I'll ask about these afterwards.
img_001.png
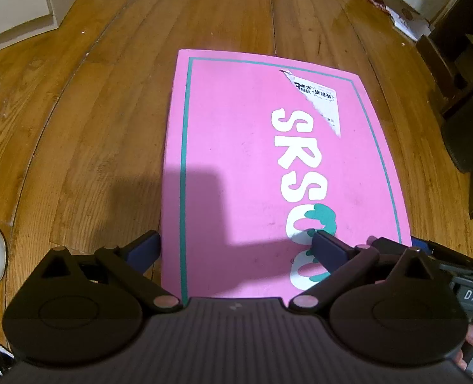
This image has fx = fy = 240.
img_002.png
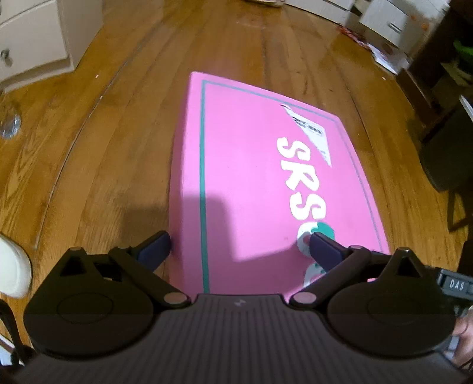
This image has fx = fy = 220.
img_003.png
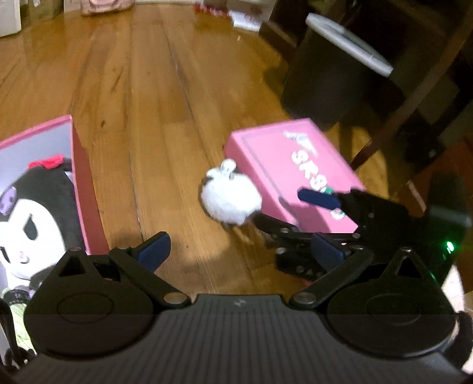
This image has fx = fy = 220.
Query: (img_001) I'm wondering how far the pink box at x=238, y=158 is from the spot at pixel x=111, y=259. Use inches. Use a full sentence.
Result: distance from the spot at pixel x=111, y=259 to the pink box at x=238, y=158 is roughly 4.0 inches
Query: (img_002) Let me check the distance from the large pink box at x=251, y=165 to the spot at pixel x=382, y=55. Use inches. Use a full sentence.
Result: The straight-line distance between the large pink box at x=251, y=165 and the spot at pixel x=382, y=55 is 49.9 inches.
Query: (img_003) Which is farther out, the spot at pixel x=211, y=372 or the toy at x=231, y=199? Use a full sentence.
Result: Seen from the camera, of the spot at pixel x=211, y=372 and the toy at x=231, y=199 the further one is the toy at x=231, y=199.
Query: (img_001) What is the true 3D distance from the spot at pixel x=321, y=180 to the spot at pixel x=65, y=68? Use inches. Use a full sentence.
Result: The spot at pixel x=321, y=180 and the spot at pixel x=65, y=68 are 16.0 inches apart.
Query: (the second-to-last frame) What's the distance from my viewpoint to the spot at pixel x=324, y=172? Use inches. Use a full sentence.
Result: The spot at pixel x=324, y=172 lies at roughly 7.7 inches from the camera.
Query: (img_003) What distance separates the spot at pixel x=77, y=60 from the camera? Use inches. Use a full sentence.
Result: The spot at pixel x=77, y=60 lies at roughly 16.7 inches from the camera.
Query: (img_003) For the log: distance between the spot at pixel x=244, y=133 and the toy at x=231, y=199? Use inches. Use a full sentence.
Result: The spot at pixel x=244, y=133 and the toy at x=231, y=199 are 5.1 inches apart.
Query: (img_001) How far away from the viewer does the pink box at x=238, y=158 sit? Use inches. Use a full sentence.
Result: The picture puts the pink box at x=238, y=158 at a depth of 6.1 inches.
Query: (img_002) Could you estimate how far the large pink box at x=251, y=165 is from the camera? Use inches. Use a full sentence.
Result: The large pink box at x=251, y=165 sits 6.3 inches from the camera.
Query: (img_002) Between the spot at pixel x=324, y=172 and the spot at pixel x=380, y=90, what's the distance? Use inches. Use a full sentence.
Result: The straight-line distance between the spot at pixel x=324, y=172 and the spot at pixel x=380, y=90 is 27.4 inches.
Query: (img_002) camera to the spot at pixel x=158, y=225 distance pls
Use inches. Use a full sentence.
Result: By my estimate, the spot at pixel x=158, y=225 is 10.5 inches from the camera.
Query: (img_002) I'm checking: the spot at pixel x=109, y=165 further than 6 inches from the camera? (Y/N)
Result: Y
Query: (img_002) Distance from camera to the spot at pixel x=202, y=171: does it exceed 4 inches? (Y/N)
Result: Y
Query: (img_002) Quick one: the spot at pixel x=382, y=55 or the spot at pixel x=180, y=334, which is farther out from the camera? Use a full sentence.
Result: Between the spot at pixel x=180, y=334 and the spot at pixel x=382, y=55, the greater distance from the camera belongs to the spot at pixel x=382, y=55.
